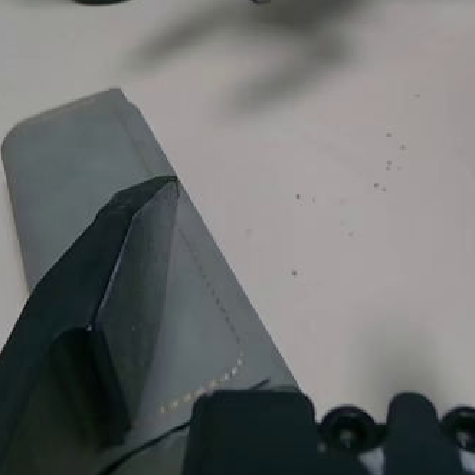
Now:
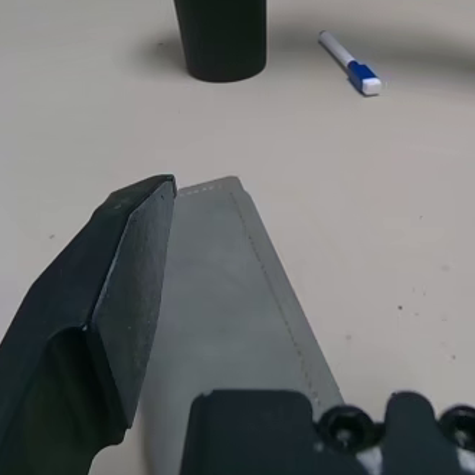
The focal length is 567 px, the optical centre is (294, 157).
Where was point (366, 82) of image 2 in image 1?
out of view
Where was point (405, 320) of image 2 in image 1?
[301, 210]
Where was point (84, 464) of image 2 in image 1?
on the gripper
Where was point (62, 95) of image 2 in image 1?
out of view
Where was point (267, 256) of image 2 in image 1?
[152, 163]
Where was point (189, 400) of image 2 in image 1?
hidden
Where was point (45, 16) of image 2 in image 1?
out of view
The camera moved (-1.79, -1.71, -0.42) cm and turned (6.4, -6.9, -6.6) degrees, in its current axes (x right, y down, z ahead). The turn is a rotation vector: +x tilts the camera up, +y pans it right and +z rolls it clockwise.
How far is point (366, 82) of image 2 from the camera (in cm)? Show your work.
Match in image 1: out of view, so can't triangulate
Depth ≈ 38.5 cm
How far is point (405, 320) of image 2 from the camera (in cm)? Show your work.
Match in image 1: (301, 210)
Lens distortion: small
Without the rotation = (301, 210) rotated by (-6.4, 6.9, 6.6) degrees = (360, 280)
Parallax in x = 360 - 405 = -45 px
Pixels from centre = 360 - 294 = 66 px
Depth = (focal length · move right - pixels from centre · move ahead) / parallax = (567 · (-1.79) - 66 · (-0.42)) / (-45) = (-1014.93 - (-27.72)) / (-45) = -987.21 / (-45) = 21.9 cm
